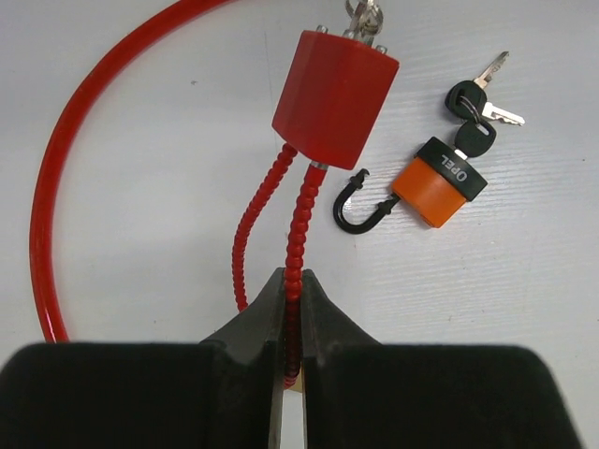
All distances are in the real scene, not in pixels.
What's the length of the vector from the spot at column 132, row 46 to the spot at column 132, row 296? About 180 mm.
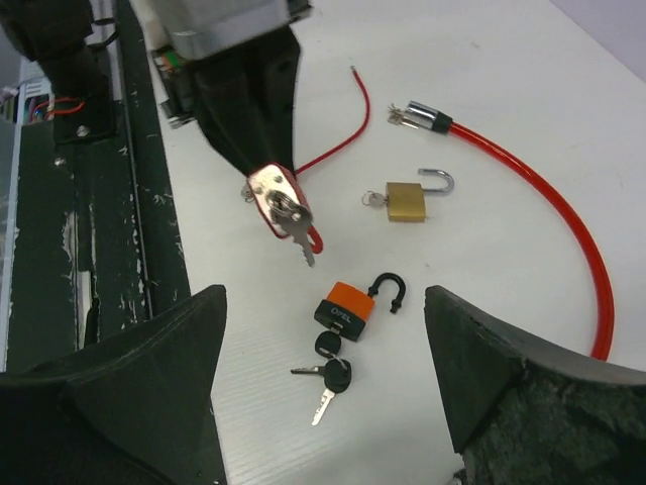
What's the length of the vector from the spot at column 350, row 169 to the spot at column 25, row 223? About 362 mm.
